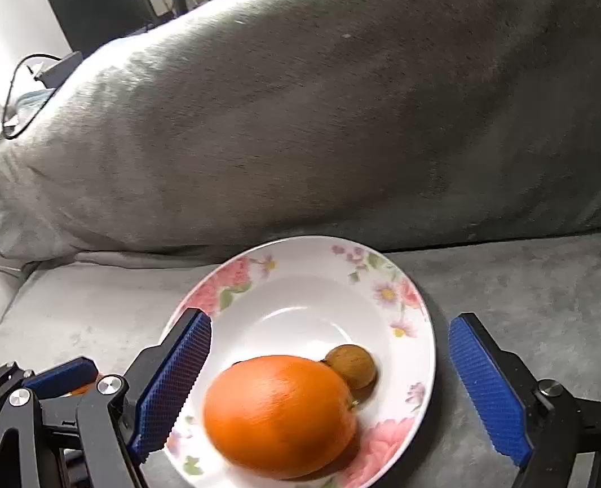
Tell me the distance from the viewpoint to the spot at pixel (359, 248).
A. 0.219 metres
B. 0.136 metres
A. 0.219 metres
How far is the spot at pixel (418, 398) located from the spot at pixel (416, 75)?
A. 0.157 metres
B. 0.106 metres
A. 0.157 metres
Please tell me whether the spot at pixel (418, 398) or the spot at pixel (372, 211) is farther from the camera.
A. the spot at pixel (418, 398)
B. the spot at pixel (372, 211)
B. the spot at pixel (372, 211)
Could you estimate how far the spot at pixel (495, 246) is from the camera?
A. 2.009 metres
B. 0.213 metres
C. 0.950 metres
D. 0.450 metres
B. 0.213 metres
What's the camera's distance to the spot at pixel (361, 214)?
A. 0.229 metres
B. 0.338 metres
A. 0.229 metres
